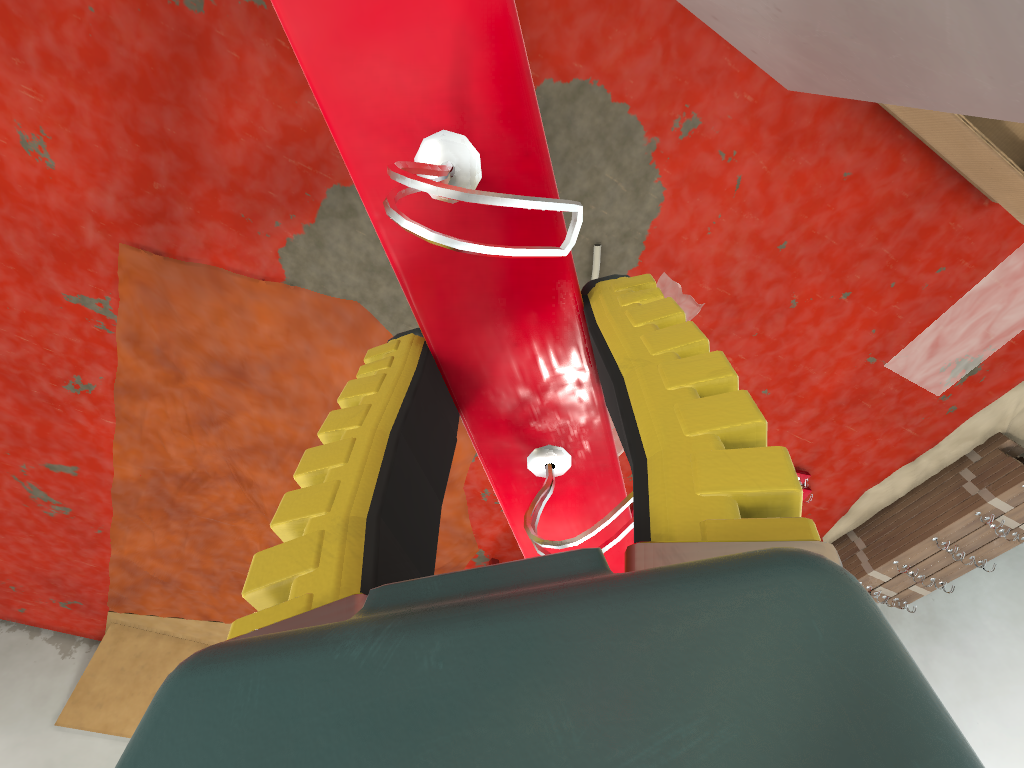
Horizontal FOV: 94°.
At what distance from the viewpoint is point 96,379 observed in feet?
4.139

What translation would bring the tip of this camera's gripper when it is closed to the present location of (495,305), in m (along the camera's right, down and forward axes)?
(-0.006, -0.012, -0.017)

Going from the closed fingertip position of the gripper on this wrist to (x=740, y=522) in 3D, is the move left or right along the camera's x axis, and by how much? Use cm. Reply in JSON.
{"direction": "right", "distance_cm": 2.8}

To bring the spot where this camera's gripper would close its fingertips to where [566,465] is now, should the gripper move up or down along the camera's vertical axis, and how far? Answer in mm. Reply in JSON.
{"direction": "down", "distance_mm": 35}

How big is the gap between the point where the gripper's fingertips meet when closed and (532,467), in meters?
0.039

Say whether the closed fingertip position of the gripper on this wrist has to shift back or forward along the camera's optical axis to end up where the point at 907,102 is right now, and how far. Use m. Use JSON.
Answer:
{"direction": "forward", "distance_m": 0.381}

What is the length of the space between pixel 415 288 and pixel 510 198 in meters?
0.051

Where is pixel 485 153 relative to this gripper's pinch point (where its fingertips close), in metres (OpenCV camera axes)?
(-0.007, -0.042, -0.037)

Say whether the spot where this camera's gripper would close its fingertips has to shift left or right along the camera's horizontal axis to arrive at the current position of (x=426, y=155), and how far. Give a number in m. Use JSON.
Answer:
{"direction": "left", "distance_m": 0.020}

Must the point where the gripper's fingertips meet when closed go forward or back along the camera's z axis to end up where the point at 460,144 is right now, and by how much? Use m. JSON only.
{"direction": "back", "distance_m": 0.040}

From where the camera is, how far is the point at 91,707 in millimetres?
1849

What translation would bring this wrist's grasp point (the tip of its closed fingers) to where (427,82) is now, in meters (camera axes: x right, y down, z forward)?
(-0.018, -0.052, -0.045)

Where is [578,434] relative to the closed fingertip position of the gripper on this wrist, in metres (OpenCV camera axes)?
(0.019, 0.024, 0.009)

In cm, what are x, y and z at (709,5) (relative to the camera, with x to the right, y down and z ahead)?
(26.1, -50.1, 62.9)

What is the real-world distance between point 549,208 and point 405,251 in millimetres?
47

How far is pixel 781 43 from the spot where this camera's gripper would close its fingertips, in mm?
701

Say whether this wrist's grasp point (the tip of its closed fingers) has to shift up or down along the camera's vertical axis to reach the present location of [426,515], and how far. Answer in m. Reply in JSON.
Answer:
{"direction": "down", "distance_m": 0.038}

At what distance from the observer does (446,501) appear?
153.6 centimetres

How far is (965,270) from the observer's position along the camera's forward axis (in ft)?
3.602

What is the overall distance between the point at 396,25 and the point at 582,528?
6.11 inches
